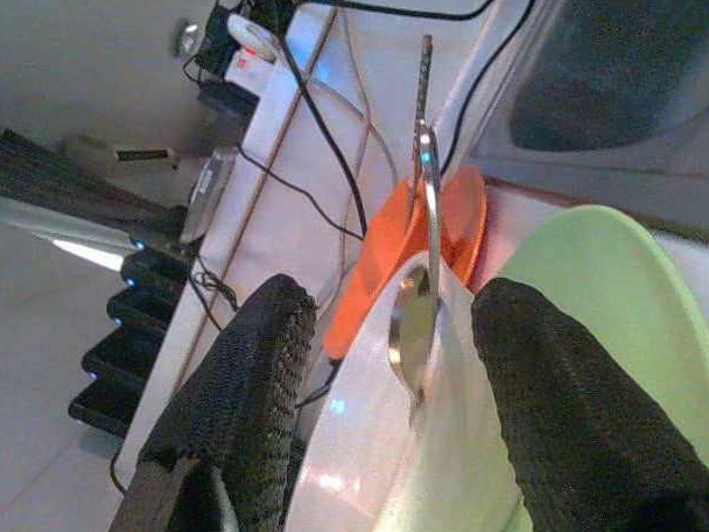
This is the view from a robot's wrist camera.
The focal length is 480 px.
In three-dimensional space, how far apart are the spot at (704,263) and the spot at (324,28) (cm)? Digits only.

48

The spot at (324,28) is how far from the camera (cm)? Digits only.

53

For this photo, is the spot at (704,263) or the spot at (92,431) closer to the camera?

spot at (704,263)

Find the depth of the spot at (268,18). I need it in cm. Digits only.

55

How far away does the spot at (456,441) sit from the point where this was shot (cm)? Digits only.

15

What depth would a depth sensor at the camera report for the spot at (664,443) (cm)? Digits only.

6

